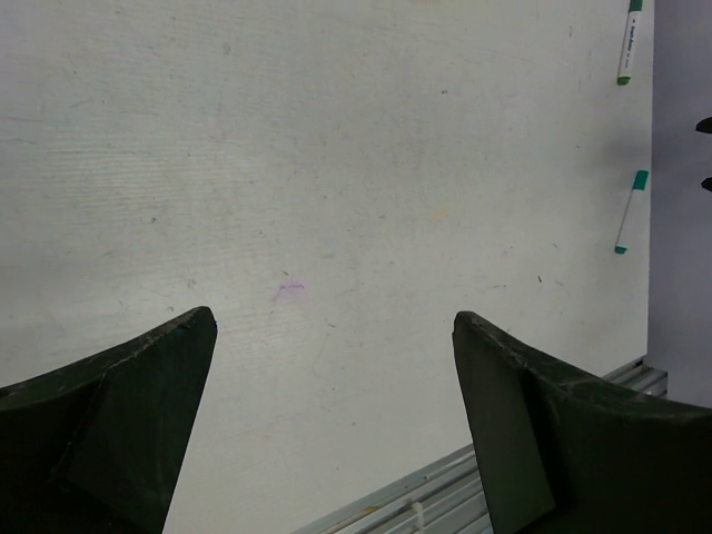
The actual distance between the point at (x=616, y=260) and the point at (x=402, y=476) is close to 414 millimeters.
The distance between the lens and the point at (x=31, y=32) is 222 millimeters.
Measured from the camera, the point at (x=162, y=393) is 110 millimeters away.
From where the picture was taken, the point at (x=359, y=114) is about 337 millimeters away.
